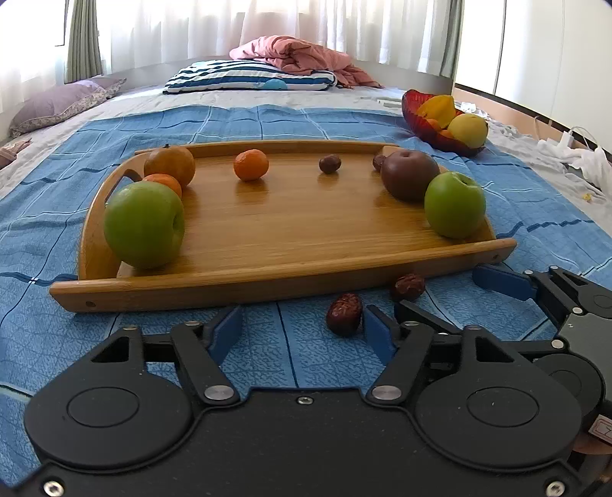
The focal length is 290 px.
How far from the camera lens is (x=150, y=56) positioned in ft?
3.970

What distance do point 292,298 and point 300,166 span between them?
0.667 feet

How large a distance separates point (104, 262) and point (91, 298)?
36mm

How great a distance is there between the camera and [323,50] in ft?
3.658

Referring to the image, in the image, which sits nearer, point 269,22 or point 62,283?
point 62,283

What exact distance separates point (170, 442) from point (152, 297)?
5.08 inches

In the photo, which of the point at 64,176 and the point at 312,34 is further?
the point at 312,34

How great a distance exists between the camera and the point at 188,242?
0.694 ft

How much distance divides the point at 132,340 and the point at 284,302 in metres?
0.111

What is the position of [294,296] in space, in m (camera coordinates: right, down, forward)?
(-0.007, 0.035, 0.179)

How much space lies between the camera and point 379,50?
1438mm

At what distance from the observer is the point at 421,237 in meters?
0.242

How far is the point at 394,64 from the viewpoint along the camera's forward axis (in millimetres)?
1500

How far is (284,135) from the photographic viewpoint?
0.449 meters

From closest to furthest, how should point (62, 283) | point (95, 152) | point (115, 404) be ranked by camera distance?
point (115, 404), point (62, 283), point (95, 152)

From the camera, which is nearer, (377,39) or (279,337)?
(279,337)

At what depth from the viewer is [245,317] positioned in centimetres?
16.6

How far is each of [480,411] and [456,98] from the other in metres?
1.932

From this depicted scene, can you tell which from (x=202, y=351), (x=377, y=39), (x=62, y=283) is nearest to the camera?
(x=202, y=351)

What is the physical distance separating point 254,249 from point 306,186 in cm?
11.4

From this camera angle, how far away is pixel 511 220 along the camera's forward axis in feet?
0.931

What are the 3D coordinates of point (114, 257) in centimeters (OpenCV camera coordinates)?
(-14.3, 1.3, 18.0)

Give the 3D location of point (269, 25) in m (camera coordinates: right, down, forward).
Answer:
(-0.203, -1.222, 1.277)
